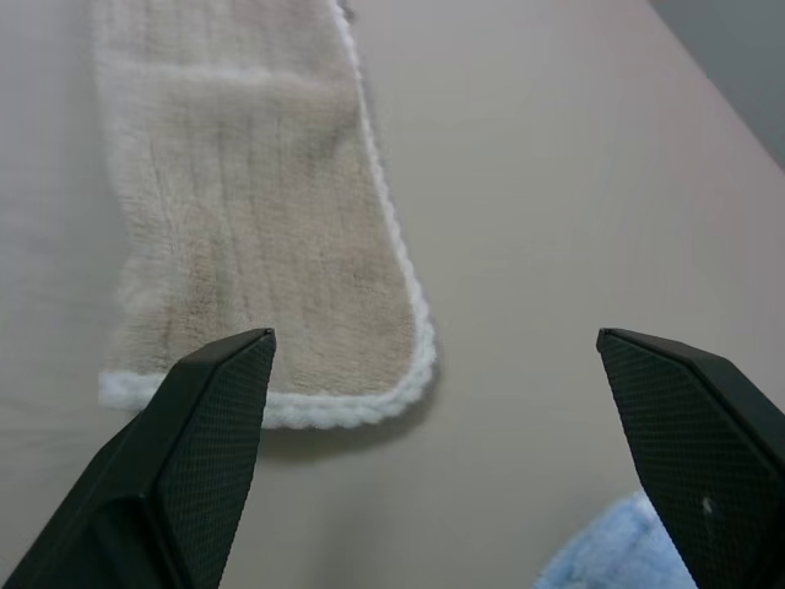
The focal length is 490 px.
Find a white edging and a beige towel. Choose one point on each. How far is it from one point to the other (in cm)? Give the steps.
White edging: at (124, 389), depth ≈ 14.2 cm
Beige towel: at (247, 171), depth ≈ 18.4 cm
Difference in the image plane ≈ 7.9 cm
Depth difference = 18.4 - 14.2 = 4.2 cm
Distance = √(difference in the image plane² + depth difference²) = √(7.9² + 4.2²) = 8.9 cm
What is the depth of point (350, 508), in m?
0.152
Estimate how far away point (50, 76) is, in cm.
18.1
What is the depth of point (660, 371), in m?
0.079
